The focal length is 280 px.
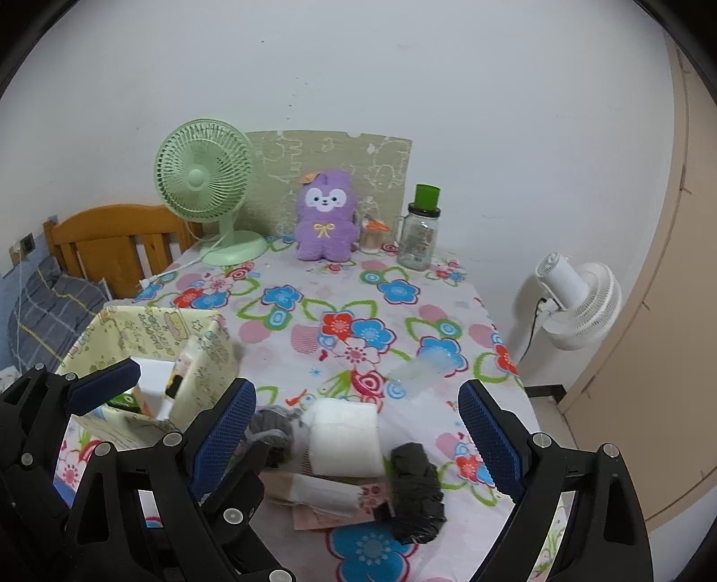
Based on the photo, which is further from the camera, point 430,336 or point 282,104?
point 282,104

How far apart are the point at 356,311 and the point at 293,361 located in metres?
0.15

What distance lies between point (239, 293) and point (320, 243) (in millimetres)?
203

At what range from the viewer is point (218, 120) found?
0.36 meters

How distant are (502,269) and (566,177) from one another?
0.36m

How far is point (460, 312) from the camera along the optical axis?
0.49 metres

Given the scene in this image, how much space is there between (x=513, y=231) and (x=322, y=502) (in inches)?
30.93

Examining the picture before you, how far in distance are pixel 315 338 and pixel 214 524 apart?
344mm

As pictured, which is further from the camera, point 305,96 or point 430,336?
point 305,96

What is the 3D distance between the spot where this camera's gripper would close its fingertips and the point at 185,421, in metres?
0.16

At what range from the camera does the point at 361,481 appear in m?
0.23

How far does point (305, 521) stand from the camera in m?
0.19

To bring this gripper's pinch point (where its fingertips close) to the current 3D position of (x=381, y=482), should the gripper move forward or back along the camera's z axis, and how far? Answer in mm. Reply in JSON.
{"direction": "forward", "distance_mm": 106}

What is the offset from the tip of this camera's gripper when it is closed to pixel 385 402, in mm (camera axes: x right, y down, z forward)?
(34, 79, 191)

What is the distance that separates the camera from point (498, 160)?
22.49 inches

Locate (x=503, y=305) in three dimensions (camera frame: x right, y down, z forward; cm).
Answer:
(49.2, -0.3, 83.0)

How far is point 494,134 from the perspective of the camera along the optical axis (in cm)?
53.2

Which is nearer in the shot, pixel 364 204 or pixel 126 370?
pixel 126 370

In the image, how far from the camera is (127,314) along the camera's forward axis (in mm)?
268

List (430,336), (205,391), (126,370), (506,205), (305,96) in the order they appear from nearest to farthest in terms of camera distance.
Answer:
(126,370) < (205,391) < (430,336) < (305,96) < (506,205)

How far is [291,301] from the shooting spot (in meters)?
0.47

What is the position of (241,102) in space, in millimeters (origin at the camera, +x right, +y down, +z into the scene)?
(-282, -502, 498)

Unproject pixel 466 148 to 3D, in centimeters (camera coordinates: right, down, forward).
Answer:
(27.2, -39.2, 56.4)

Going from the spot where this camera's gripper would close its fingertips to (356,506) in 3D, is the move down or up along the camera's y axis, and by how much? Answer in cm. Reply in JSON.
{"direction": "down", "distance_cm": 13.5}

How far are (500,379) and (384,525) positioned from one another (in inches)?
10.41

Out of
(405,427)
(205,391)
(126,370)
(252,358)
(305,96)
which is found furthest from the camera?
(305,96)

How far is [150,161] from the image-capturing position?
1.814ft
